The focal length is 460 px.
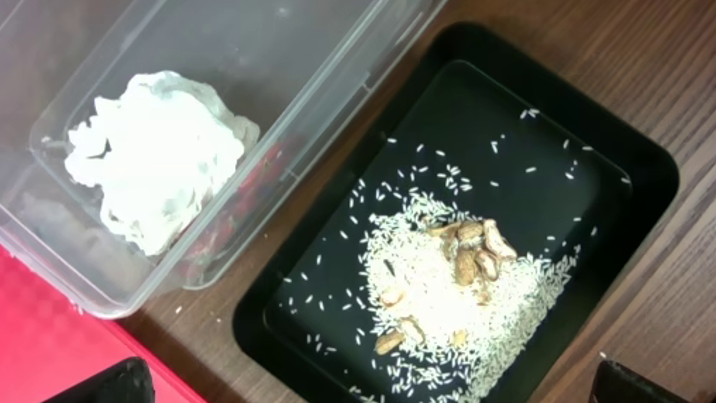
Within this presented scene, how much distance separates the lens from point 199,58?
14.06 inches

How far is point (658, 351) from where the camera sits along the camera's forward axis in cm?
31.3

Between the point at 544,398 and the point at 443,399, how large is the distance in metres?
0.072

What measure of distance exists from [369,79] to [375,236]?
115 mm

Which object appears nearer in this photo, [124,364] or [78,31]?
[124,364]

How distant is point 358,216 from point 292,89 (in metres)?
0.108

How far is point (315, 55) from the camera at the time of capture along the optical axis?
350mm

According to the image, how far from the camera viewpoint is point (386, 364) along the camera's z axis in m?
0.326

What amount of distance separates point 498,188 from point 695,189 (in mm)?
142

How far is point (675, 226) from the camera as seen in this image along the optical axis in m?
0.319

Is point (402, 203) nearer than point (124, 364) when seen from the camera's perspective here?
No

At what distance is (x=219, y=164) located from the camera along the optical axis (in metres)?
0.314

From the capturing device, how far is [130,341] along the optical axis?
1.092ft

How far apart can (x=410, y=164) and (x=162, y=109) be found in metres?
0.175

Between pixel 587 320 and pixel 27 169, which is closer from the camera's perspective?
pixel 587 320

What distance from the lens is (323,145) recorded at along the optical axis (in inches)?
13.50

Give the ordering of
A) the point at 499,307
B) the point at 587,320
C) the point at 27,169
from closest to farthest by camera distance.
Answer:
1. the point at 587,320
2. the point at 499,307
3. the point at 27,169

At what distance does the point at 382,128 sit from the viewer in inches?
13.09

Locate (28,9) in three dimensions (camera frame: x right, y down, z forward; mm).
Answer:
(-205, -120, 293)

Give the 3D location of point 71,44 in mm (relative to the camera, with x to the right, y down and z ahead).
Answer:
(-213, -117, 347)

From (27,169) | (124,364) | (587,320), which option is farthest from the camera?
(27,169)

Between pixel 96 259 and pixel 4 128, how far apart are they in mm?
123

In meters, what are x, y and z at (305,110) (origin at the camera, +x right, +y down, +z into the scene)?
(-0.029, -0.051, 0.260)
